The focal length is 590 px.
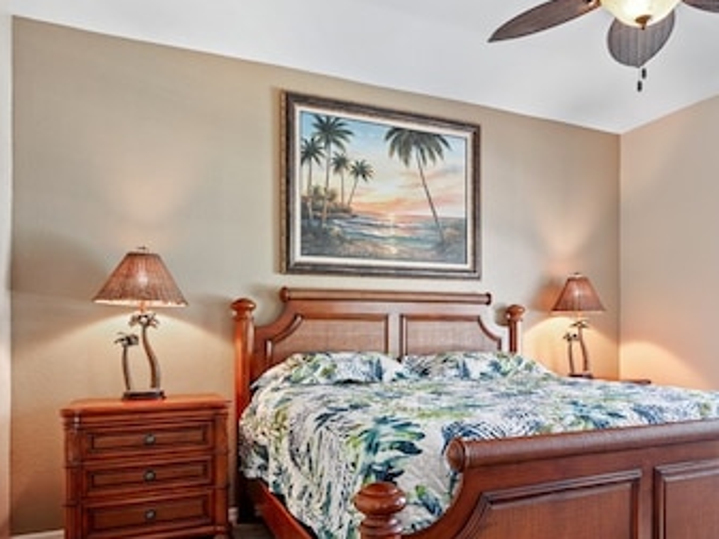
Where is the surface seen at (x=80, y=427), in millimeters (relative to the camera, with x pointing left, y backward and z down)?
(1254, -2830, 733)

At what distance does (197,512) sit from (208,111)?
228 centimetres

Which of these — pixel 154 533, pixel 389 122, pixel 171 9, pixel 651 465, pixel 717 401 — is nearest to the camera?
pixel 651 465

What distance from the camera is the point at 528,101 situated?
441cm

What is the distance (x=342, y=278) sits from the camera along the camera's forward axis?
3940 mm

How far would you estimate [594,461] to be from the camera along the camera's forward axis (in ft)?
5.90

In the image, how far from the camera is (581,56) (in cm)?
386

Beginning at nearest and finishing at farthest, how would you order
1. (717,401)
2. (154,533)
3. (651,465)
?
(651,465)
(717,401)
(154,533)

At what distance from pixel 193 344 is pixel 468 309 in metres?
1.84

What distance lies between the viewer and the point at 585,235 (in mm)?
4679

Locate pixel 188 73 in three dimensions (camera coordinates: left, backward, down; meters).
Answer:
(0.97, -3.75, -1.14)

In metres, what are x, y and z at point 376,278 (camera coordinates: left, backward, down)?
(-0.14, -4.02, 0.07)

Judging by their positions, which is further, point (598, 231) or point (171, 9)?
point (598, 231)

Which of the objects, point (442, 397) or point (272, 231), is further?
point (272, 231)

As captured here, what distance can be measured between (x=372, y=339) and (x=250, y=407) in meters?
0.90

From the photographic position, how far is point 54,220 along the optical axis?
11.2 feet

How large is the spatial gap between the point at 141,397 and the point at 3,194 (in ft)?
3.95

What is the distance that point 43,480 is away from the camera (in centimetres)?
328

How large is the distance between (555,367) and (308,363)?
214 cm

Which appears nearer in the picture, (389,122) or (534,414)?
(534,414)

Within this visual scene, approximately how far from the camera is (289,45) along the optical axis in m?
3.73

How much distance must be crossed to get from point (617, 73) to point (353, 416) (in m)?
3.21

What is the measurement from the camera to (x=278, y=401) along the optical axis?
2.93m
